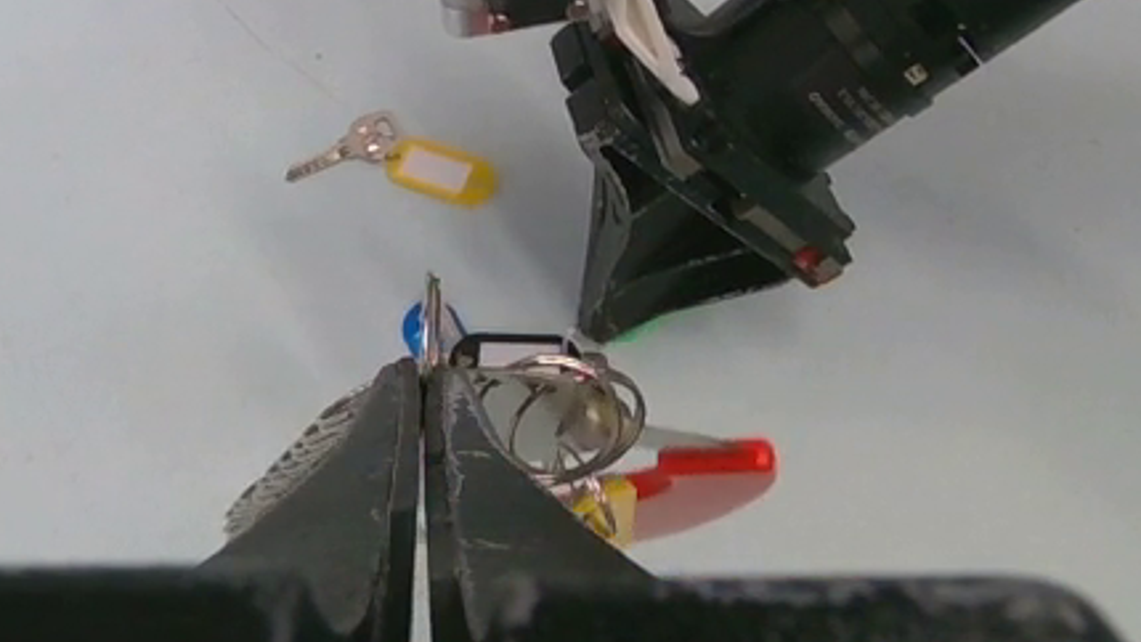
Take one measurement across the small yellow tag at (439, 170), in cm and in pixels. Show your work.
Real span ≈ 4.7 cm
Endpoints: (391, 155), (494, 188)
Span in pixels = sqrt((494 - 391)^2 + (188 - 155)^2) = 108 px
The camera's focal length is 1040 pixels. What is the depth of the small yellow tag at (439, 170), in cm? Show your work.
Distance from the camera = focal length * real span / span in pixels = 1040 * 4.7 / 108 = 45.3 cm
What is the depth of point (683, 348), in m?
0.377
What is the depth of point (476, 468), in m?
0.104
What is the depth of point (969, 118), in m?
0.406
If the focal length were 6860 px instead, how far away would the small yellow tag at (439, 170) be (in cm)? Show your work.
Distance from the camera = focal length * real span / span in pixels = 6860 * 4.7 / 108 = 298.5 cm
